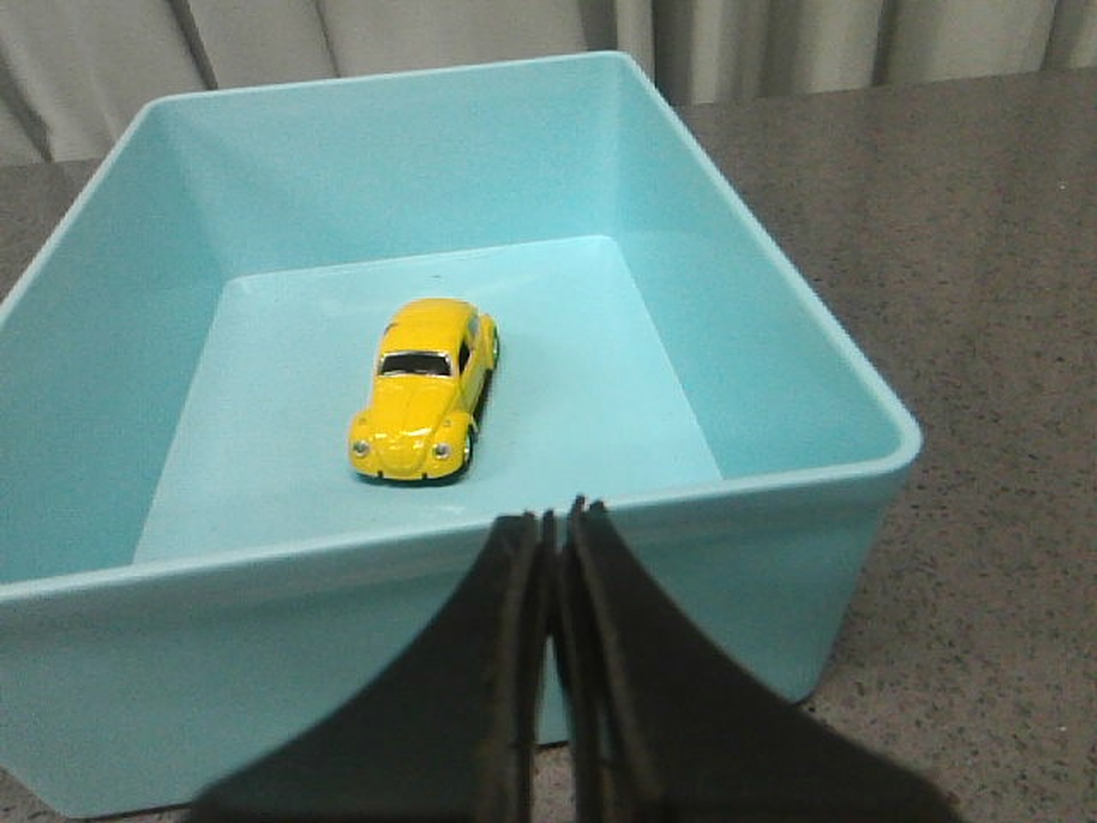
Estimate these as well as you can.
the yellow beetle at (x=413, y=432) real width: 0.044 m
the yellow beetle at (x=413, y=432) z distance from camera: 0.319 m
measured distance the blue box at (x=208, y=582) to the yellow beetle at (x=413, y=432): 0.147 m
